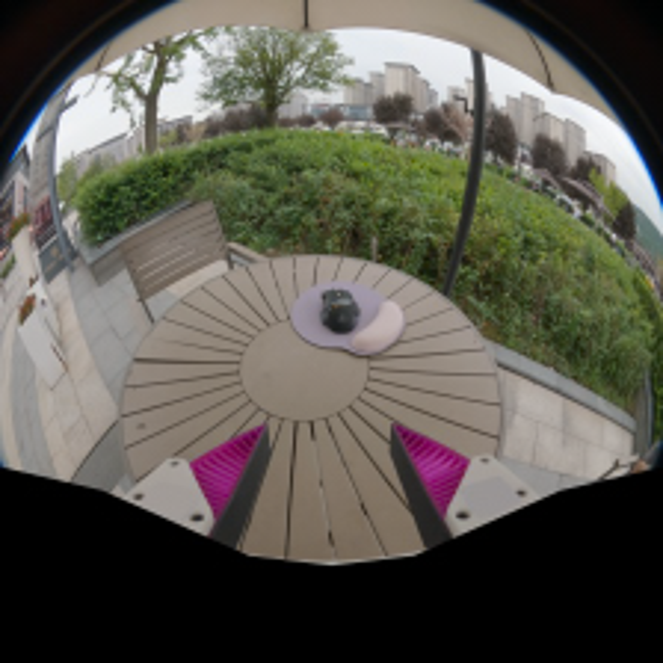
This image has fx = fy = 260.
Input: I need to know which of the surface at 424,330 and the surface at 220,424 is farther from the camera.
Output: surface at 424,330
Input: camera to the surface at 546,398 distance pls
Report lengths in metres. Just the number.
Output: 1.292
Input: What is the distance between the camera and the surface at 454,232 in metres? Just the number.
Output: 1.420
